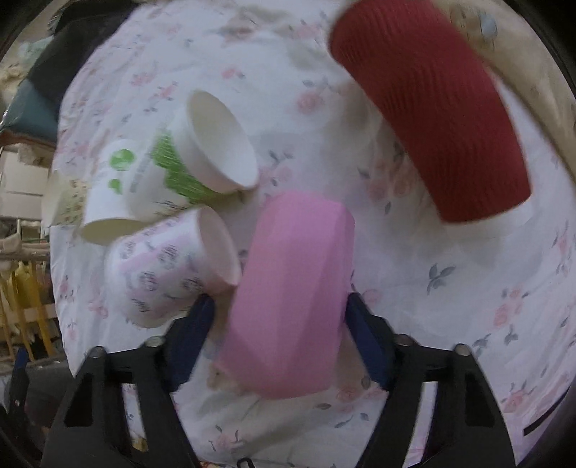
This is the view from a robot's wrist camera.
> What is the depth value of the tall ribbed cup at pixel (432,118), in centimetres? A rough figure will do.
7 centimetres.
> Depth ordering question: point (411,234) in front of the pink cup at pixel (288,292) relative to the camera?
No.
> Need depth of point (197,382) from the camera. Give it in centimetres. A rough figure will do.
16 centimetres.
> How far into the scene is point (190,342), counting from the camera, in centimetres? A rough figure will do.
8 centimetres.
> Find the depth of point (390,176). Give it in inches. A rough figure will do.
5 inches.
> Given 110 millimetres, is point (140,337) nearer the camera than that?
No.
